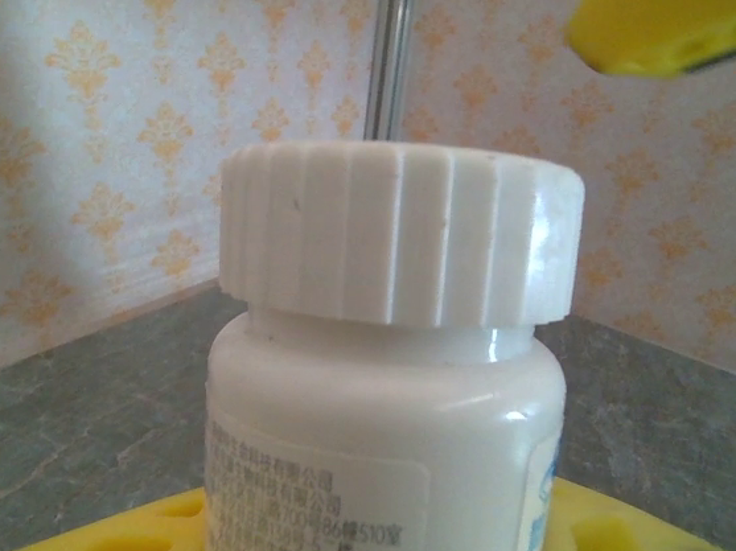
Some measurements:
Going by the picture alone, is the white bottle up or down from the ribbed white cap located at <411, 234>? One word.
Down.

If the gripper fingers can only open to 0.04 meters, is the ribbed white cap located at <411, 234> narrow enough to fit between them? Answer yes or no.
Yes.

